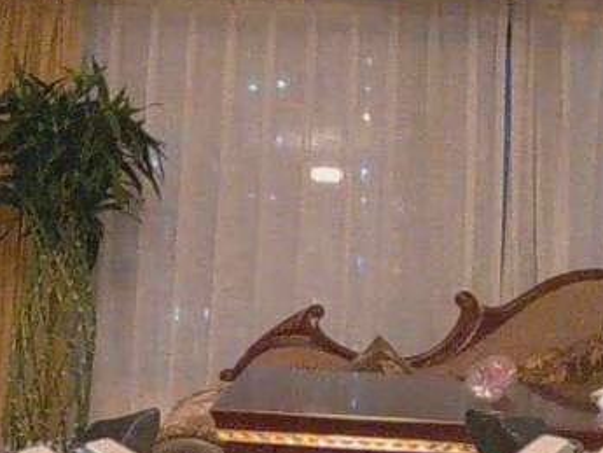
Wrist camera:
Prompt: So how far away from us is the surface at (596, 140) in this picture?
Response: 3.35m

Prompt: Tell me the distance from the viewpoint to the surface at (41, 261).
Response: 2.49m

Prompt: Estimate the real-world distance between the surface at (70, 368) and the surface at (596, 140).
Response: 2.60m

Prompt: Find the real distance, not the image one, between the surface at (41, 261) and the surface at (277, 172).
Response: 1.24m

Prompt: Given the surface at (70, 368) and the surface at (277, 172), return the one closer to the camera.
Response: the surface at (70, 368)

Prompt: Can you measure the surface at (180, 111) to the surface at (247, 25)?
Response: 0.53m

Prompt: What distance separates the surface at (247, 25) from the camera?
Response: 3.39m

